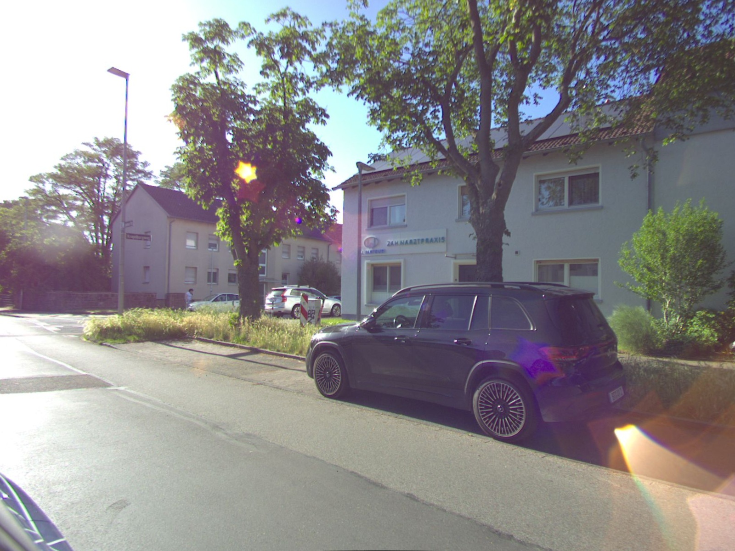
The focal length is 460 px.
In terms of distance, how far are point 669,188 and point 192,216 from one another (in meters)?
34.1

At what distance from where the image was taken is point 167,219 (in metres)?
36.3

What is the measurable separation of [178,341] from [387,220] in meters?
9.97

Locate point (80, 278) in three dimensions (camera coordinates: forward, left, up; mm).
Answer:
(35863, 21999, -167)

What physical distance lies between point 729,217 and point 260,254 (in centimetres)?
1342

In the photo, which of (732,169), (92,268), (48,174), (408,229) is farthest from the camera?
(48,174)

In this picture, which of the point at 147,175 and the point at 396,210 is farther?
the point at 147,175

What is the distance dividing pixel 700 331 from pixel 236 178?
12034 mm

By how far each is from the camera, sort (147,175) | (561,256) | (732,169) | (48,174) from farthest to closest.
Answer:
(147,175) → (48,174) → (561,256) → (732,169)

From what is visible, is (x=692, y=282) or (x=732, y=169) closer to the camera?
(x=692, y=282)

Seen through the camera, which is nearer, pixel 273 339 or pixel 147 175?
pixel 273 339

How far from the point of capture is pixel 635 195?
13.7 metres

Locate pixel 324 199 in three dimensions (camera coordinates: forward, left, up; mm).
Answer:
(13813, 1300, 2220)

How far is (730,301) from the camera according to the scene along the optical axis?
10819mm

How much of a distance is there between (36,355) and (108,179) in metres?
40.2

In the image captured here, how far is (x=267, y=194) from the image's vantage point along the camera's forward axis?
12.3 metres

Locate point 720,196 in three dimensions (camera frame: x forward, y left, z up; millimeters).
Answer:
(12370, -9762, 2131)

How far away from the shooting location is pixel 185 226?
123 feet

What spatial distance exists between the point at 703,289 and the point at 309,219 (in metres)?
11.7

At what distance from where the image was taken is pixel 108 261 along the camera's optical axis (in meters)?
46.0

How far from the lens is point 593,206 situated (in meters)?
14.4

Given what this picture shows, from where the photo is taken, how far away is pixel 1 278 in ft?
120

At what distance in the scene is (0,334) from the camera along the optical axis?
51.8 feet
